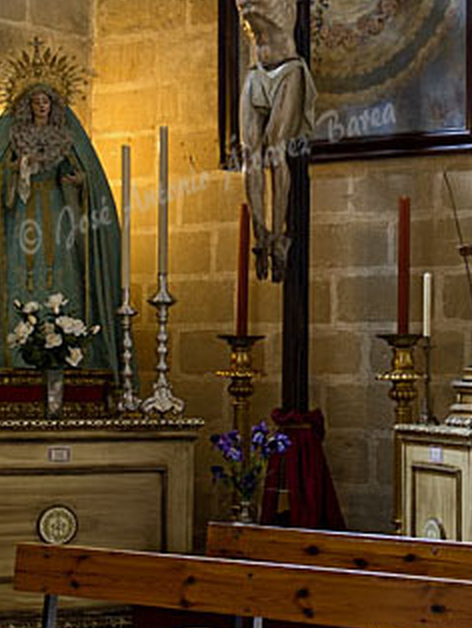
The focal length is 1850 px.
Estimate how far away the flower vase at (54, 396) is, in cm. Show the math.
Edges: (54, 368), (54, 418)
True size ≈ 19.8 cm
Size in the image = 418 − 368 = 50 px
Distance = focal length × true size / size in the image = 1850 × 19.8 / 50 = 732.6 cm
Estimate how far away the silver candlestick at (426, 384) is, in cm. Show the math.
Edges: (424, 334), (428, 423)
True size ≈ 37.0 cm
Size in the image = √((428 − 424)² + (423 − 334)²) = 89 px
Distance = focal length × true size / size in the image = 1850 × 37.0 / 89 = 769.1 cm
